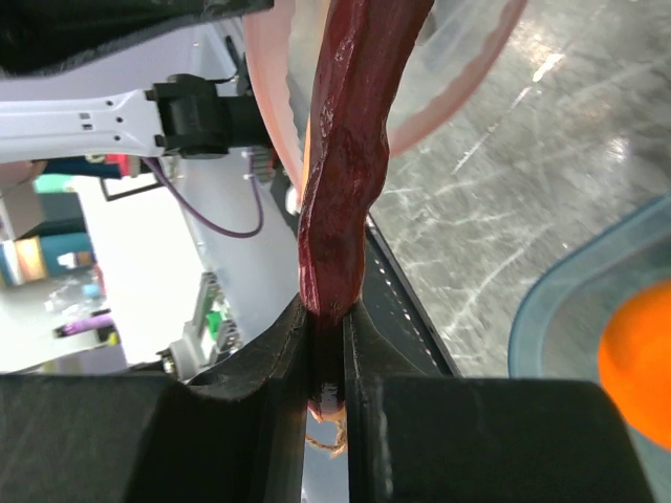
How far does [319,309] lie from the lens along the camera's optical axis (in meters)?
0.12

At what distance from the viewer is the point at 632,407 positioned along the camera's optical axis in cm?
18.7

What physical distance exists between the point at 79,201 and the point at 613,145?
2.82 metres

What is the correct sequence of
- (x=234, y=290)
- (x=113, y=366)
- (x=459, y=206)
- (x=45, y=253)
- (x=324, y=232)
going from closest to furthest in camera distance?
(x=324, y=232), (x=459, y=206), (x=234, y=290), (x=113, y=366), (x=45, y=253)

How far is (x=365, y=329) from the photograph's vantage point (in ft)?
0.34

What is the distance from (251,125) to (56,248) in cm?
237.9

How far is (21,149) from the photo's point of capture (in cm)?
37.4

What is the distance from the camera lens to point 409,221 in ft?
1.22

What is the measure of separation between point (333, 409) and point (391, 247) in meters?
0.29

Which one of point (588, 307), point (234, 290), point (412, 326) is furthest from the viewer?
point (234, 290)

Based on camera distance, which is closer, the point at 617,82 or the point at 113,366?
the point at 617,82

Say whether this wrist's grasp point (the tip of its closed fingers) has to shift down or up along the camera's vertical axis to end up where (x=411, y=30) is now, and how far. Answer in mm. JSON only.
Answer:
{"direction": "up", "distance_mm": 72}

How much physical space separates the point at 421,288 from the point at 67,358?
2439mm

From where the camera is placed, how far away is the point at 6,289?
2225 millimetres

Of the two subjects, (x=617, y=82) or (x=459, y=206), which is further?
(x=459, y=206)

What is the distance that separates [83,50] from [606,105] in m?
0.25

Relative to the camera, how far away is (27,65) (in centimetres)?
11.8

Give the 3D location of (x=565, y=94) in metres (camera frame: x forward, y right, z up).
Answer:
(0.241, 0.131, 0.092)

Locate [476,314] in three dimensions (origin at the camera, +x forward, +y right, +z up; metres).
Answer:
(0.331, 0.107, -0.053)

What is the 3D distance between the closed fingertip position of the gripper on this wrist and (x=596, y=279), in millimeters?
123

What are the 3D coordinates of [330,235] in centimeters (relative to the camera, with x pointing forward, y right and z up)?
(11.6, -0.4, 0.4)

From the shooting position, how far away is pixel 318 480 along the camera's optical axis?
0.67 metres

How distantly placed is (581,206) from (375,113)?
0.20 m

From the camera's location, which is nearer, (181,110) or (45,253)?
(181,110)

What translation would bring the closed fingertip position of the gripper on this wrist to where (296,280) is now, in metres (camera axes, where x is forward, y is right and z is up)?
(0.429, -0.061, -0.025)

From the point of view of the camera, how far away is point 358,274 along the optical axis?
0.400ft

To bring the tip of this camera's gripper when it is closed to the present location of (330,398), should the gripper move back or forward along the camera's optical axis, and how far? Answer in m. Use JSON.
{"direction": "back", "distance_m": 0.026}
